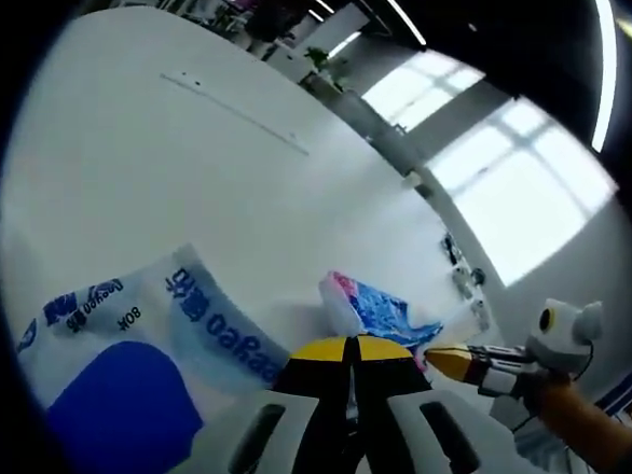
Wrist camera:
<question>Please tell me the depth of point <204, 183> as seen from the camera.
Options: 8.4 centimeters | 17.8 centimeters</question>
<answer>17.8 centimeters</answer>
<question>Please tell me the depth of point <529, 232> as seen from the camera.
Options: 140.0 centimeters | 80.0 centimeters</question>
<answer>140.0 centimeters</answer>
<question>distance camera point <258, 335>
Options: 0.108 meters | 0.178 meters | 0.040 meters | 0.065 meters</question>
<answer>0.108 meters</answer>
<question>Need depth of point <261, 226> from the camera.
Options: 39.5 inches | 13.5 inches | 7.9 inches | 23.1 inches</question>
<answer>7.9 inches</answer>
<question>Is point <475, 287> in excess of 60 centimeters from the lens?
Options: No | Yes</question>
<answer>Yes</answer>
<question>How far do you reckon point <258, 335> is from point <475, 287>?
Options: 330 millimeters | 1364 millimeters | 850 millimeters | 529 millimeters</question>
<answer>1364 millimeters</answer>
